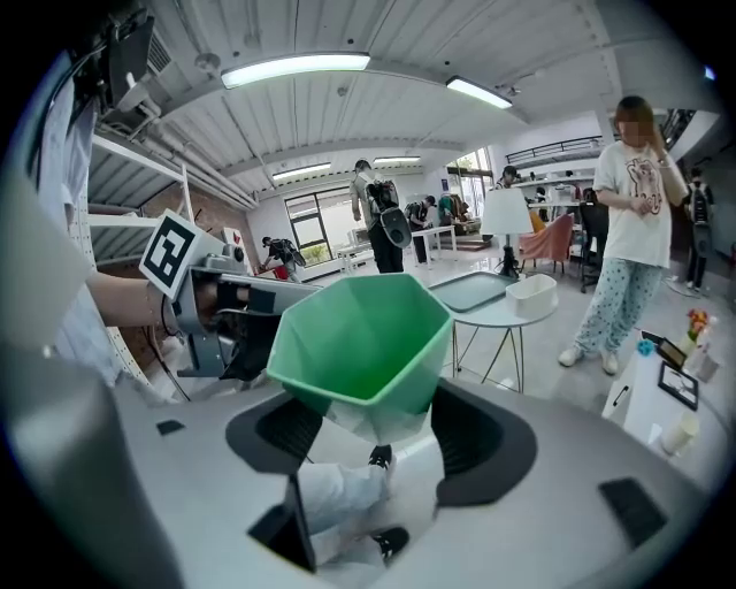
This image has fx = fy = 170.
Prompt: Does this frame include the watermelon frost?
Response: Nope

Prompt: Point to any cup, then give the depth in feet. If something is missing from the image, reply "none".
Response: column 362, row 335, 0.3 feet

